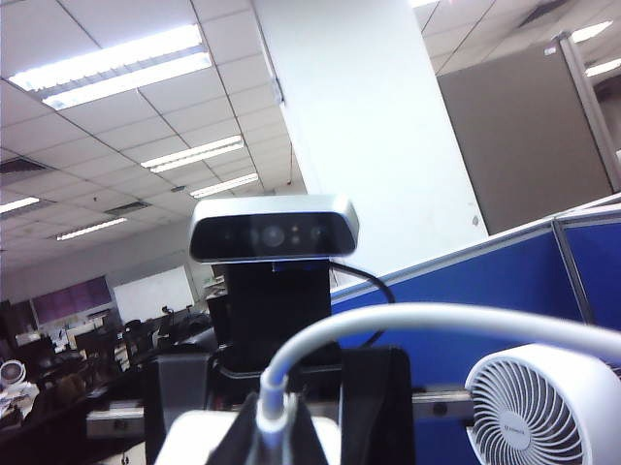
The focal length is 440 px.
Out of the spot at <382, 238> and the spot at <29, 153>, the one further from the camera is the spot at <29, 153>.
